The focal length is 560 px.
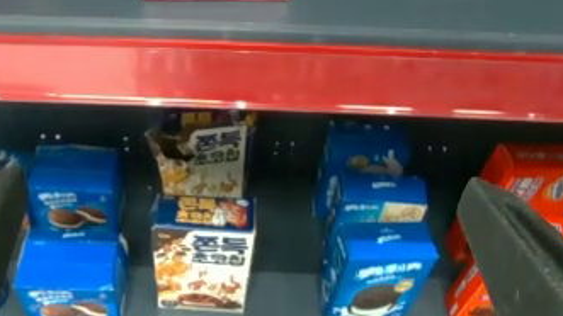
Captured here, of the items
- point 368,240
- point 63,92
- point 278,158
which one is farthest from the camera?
point 278,158

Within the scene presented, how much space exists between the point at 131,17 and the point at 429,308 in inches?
21.27

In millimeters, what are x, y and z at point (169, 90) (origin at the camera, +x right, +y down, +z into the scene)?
(-67, -40, 329)

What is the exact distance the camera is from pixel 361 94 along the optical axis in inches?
13.47

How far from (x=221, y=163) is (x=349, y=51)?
37.6 cm

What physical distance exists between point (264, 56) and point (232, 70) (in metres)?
0.020

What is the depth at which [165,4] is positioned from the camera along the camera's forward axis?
0.352 metres

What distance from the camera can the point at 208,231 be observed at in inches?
21.95

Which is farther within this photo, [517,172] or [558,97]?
[517,172]

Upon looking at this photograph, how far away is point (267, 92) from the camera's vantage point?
33.5 centimetres

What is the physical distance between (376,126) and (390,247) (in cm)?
18.1

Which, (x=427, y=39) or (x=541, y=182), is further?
(x=541, y=182)

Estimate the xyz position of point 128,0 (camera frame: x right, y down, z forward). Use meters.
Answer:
(-0.096, -0.099, 0.350)

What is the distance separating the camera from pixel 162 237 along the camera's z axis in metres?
0.560

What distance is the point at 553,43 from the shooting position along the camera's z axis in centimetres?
36.8

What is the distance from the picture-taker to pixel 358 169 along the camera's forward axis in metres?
0.685

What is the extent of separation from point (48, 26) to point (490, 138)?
65.8 cm

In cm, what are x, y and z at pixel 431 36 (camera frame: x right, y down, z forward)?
(8.6, -7.1, 35.4)

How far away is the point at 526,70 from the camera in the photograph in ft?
1.133

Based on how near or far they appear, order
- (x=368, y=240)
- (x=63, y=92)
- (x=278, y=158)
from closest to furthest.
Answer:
(x=63, y=92) → (x=368, y=240) → (x=278, y=158)

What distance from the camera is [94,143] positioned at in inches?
30.27

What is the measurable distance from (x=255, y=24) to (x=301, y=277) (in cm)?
43.5

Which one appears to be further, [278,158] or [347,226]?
[278,158]
